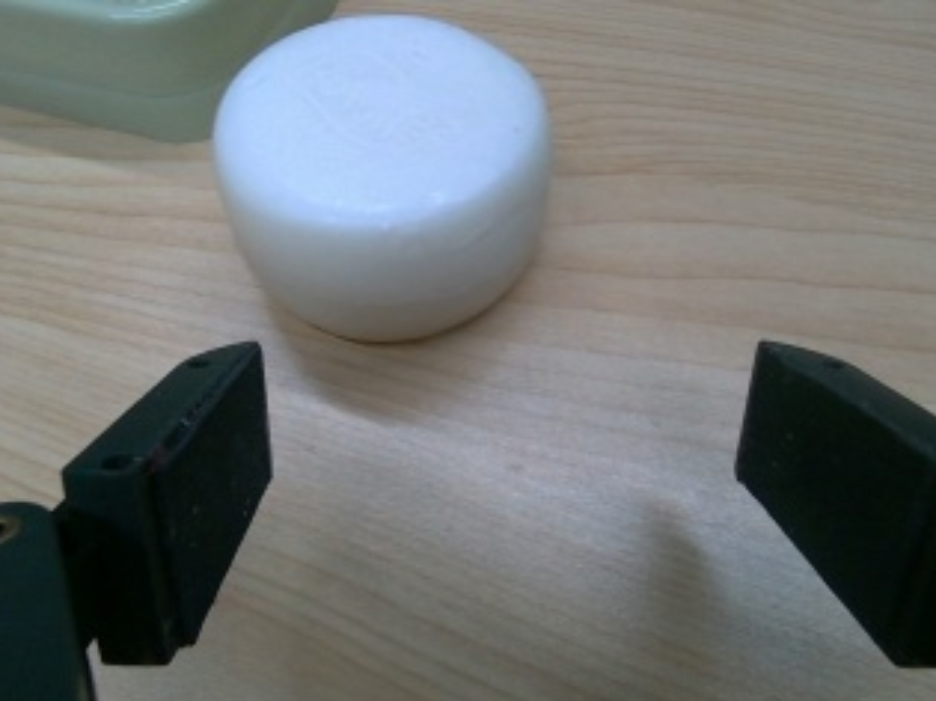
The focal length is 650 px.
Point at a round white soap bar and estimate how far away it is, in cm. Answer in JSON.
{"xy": [384, 155], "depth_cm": 11.2}
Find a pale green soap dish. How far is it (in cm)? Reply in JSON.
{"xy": [126, 66], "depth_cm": 15.2}
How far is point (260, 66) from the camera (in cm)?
12.5
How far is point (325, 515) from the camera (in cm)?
11.7
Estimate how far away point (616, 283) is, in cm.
14.3
